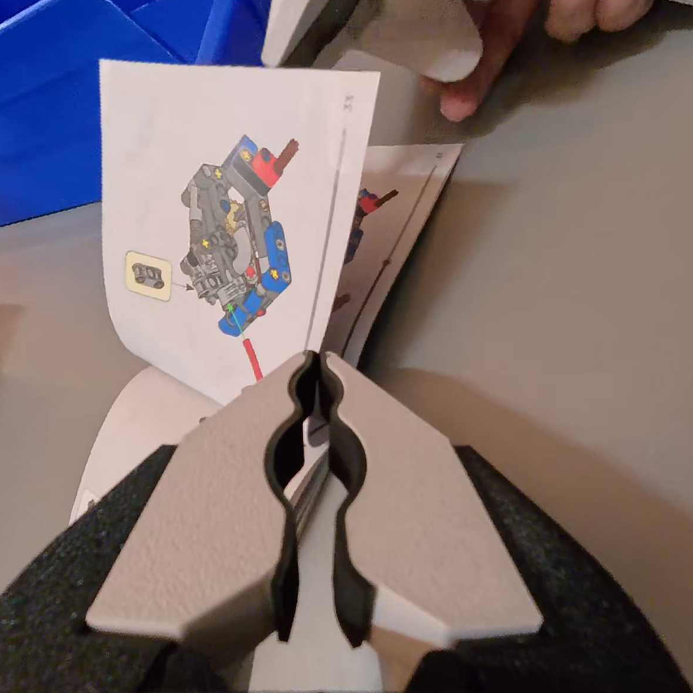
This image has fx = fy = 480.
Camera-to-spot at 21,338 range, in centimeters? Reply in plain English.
Estimated at 29.5 cm.

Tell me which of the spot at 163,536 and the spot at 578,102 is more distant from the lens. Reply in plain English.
The spot at 578,102 is deeper.

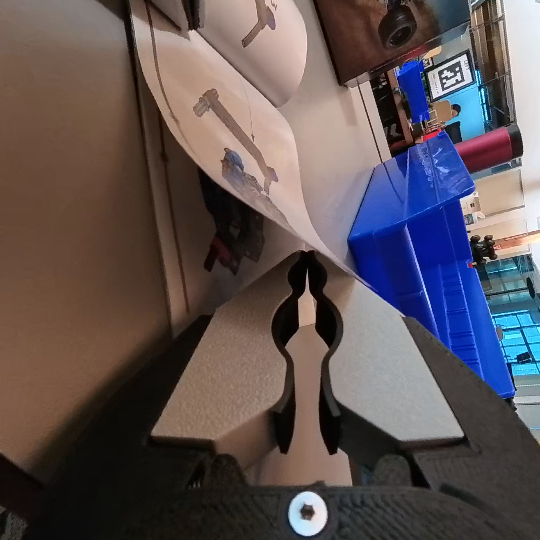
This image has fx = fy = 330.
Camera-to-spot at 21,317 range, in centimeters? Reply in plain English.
Estimated at 7.3 cm.

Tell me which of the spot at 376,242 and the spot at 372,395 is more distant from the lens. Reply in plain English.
The spot at 376,242 is deeper.

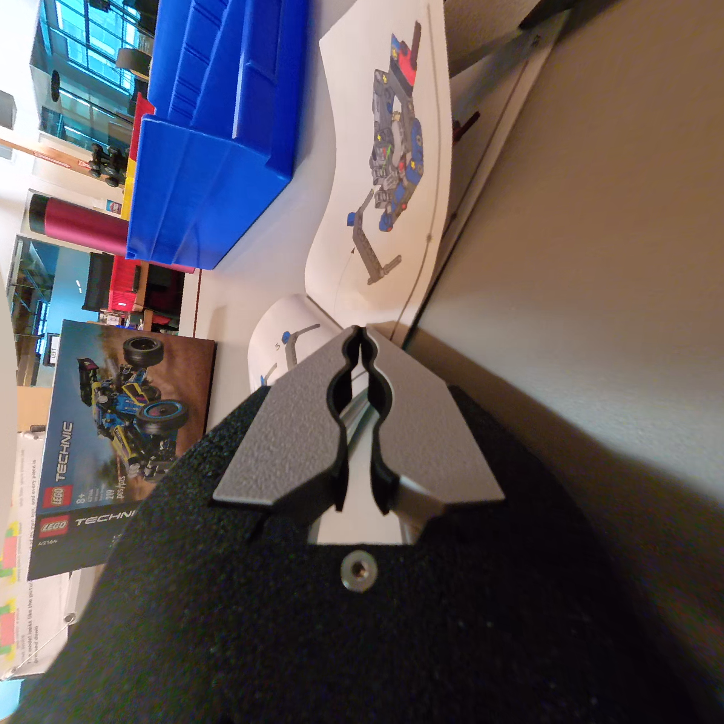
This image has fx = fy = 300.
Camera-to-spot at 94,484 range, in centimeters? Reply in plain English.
Estimated at 31.7 cm.

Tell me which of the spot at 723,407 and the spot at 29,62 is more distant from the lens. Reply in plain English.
The spot at 29,62 is deeper.

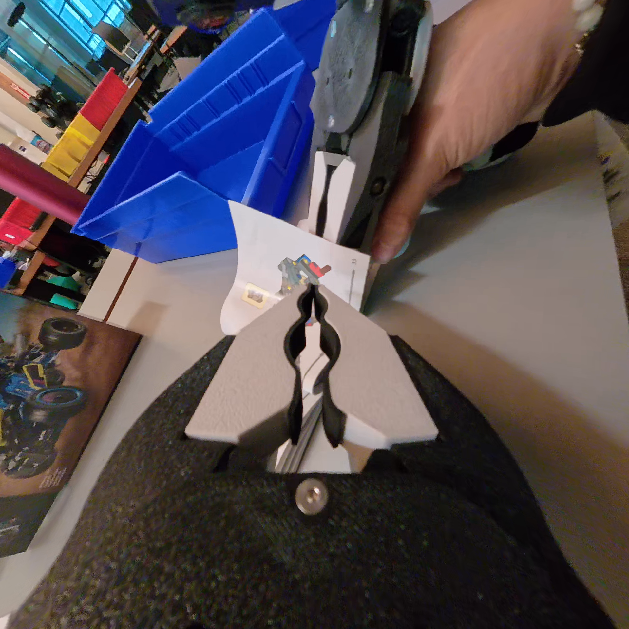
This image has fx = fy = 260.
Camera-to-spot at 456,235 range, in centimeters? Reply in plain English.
Estimated at 17.0 cm.

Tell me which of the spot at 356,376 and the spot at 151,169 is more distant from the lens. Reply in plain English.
The spot at 151,169 is deeper.

